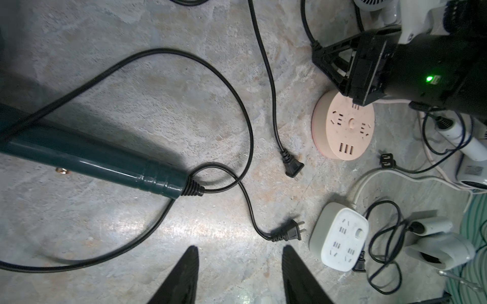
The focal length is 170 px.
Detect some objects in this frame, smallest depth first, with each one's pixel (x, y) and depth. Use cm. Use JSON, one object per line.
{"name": "dark green cylindrical tool", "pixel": [45, 142], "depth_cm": 13.5}
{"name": "black power plug", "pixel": [293, 166], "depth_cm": 25.3}
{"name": "black power plug", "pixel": [291, 230], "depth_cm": 26.6}
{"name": "white power strip", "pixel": [338, 238], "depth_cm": 28.2}
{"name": "black power plug", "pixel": [359, 266], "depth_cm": 33.3}
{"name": "black power plug", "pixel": [387, 161], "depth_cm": 33.7}

